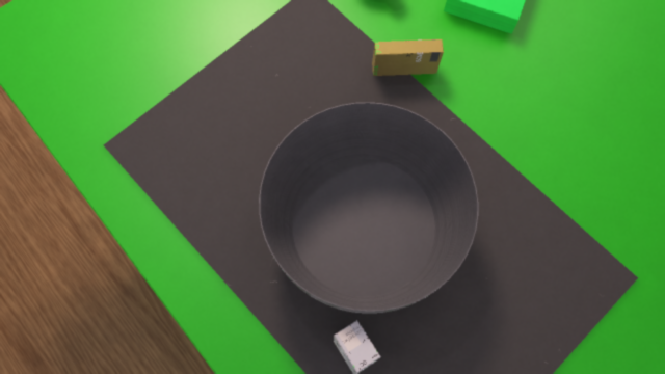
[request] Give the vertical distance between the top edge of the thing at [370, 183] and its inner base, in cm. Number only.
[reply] 10.3
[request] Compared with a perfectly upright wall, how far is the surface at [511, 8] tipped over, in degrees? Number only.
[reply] 90
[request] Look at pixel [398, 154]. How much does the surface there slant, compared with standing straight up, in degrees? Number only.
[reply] 29
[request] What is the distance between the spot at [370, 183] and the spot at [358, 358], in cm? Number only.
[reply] 24.6
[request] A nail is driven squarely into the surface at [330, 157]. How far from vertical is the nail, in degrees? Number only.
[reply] 58
